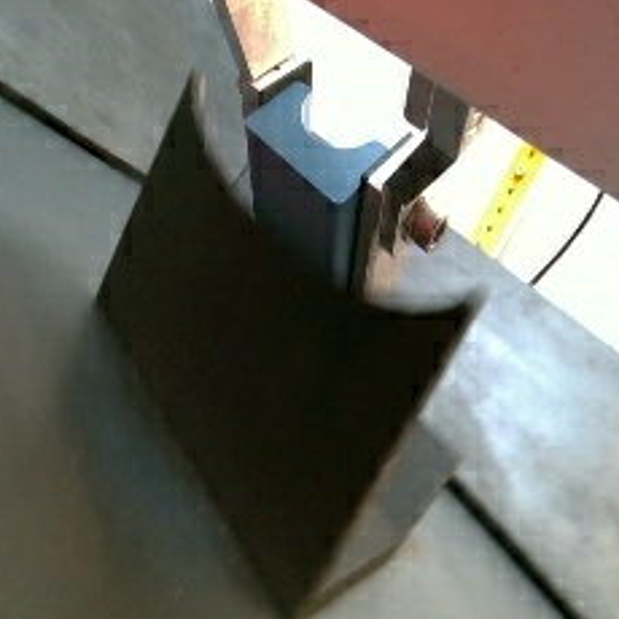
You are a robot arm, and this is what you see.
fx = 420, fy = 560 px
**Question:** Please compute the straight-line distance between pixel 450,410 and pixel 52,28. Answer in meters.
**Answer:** 0.378m

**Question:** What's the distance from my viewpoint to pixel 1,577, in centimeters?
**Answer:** 6.7cm

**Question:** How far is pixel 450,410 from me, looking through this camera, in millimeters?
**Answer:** 329mm

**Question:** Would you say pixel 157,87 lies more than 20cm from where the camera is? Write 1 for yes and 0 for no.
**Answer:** 1

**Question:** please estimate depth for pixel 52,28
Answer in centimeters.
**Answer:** 31.7cm

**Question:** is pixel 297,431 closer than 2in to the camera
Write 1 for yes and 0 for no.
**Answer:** 0

